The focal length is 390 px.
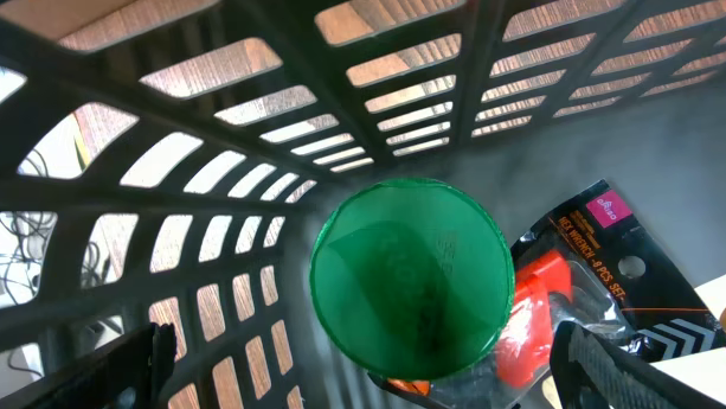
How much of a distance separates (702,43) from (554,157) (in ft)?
0.247

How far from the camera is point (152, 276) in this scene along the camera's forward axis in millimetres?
127

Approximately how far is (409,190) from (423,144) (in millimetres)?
58

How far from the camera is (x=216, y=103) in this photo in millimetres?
94

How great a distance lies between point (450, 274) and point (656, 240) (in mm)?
129

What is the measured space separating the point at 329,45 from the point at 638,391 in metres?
0.087

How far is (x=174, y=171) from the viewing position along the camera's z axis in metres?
0.115

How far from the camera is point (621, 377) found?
7.0cm

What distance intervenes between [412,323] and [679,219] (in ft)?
0.494

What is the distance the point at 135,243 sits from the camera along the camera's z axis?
0.118 meters

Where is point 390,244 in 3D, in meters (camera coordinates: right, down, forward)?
(0.009, 0.014, 0.129)

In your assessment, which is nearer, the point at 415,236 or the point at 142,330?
the point at 142,330

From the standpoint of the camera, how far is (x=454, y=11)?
0.079 metres

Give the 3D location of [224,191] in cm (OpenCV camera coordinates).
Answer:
(-5.2, -0.5, 14.4)

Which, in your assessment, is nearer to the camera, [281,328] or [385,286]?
[385,286]

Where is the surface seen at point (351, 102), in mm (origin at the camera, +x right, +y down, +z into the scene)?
(-4, -30, 112)

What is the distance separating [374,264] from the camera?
0.428 ft

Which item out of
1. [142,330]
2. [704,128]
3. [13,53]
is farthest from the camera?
[704,128]

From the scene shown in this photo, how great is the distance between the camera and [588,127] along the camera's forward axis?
0.615ft

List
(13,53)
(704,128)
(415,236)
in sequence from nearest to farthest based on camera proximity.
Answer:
(13,53) → (415,236) → (704,128)

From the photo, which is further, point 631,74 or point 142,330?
point 631,74

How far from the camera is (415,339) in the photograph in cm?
12.8

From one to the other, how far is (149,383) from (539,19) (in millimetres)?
125
